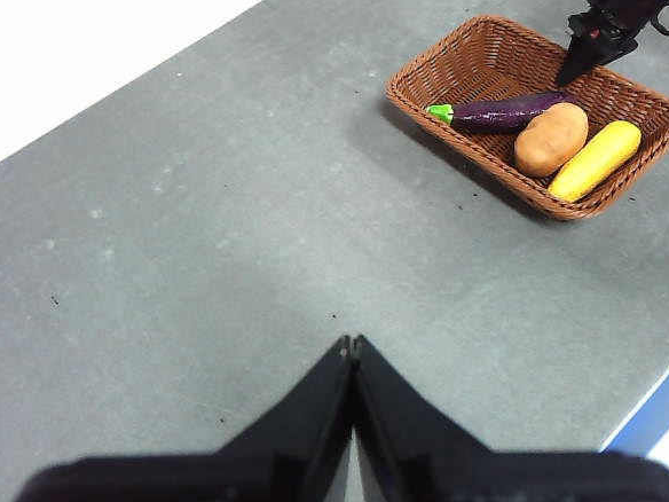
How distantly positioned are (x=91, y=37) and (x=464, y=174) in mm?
548

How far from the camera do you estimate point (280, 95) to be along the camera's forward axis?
0.74 metres

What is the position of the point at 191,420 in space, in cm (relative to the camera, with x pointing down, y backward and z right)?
(16.2, -50.6, -13.6)

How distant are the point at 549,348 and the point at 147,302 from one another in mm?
424

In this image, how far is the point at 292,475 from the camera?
65mm

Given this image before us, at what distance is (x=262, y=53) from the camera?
79.5cm

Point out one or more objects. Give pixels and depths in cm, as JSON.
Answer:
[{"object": "basket", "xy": [481, 57], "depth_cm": 67.9}]

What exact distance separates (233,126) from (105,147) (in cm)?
18.0

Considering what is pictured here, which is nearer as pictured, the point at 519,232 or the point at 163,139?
the point at 519,232

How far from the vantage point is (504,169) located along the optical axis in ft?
1.76

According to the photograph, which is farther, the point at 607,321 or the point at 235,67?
the point at 235,67

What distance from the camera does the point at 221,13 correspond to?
0.84 m

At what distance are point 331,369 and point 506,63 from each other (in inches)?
25.82

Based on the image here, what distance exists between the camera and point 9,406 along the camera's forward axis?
547 mm

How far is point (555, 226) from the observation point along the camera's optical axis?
21.67 inches

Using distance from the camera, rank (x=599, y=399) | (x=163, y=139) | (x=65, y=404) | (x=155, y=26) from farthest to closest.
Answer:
1. (x=155, y=26)
2. (x=163, y=139)
3. (x=65, y=404)
4. (x=599, y=399)

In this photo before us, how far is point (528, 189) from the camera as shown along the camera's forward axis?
1.704 ft

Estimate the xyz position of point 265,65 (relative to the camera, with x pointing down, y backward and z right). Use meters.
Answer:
(-0.276, -0.778, -0.103)
